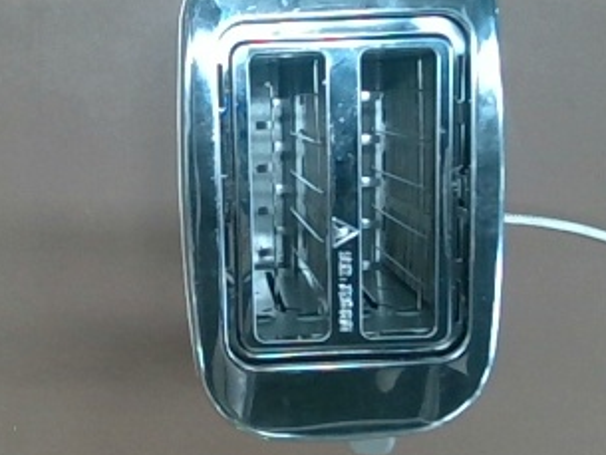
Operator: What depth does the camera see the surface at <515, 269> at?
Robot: Maybe 58.7 cm.
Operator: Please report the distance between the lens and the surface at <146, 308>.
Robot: 55.3 cm from the camera.
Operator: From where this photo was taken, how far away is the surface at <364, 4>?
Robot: It's roughly 36.0 cm from the lens.
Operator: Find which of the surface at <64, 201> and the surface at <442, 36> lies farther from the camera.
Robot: The surface at <64, 201>.
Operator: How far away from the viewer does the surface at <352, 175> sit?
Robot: 37.3 cm from the camera.
